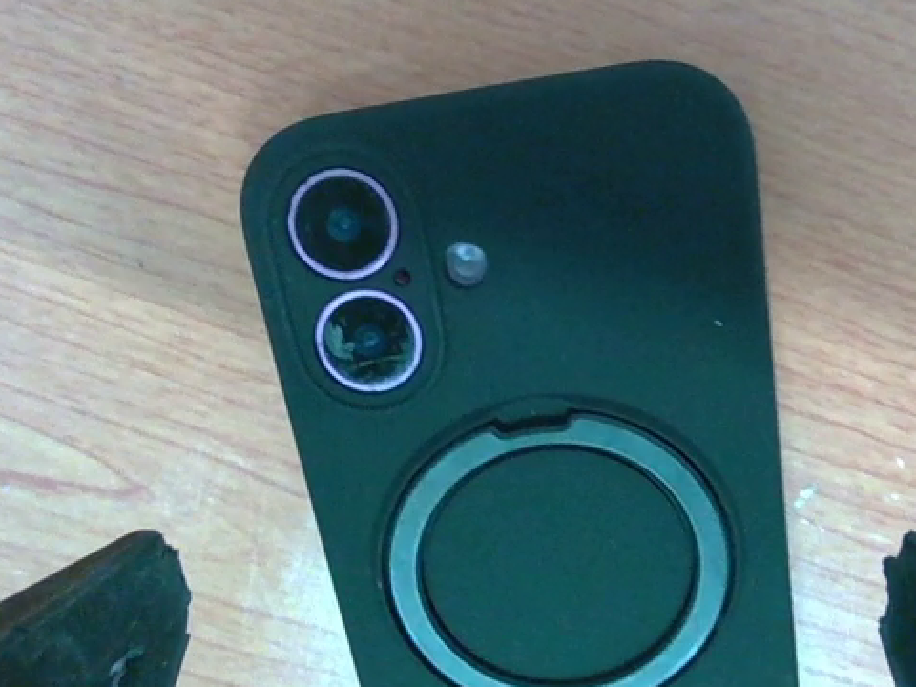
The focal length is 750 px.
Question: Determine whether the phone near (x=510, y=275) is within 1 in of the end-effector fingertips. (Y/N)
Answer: N

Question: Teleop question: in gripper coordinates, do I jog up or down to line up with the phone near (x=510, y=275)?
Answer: up

